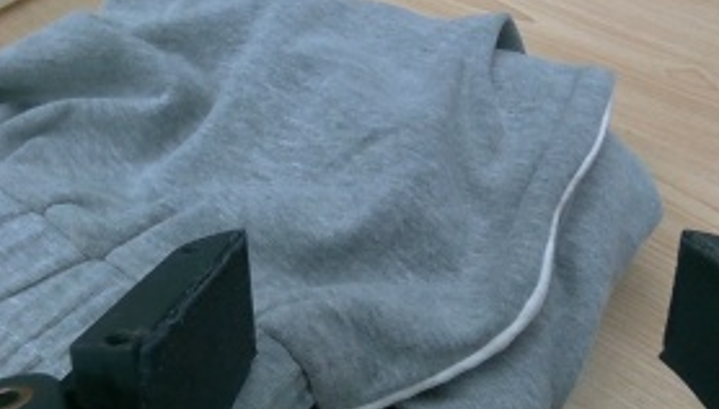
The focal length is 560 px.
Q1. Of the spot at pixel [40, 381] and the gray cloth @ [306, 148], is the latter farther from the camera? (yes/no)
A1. Yes.

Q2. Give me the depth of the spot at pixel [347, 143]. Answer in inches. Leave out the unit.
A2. 6

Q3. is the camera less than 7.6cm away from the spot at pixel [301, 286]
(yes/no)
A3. No.

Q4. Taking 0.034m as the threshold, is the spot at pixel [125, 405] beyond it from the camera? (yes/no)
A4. Yes.

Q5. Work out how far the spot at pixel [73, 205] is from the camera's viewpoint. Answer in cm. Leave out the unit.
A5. 15

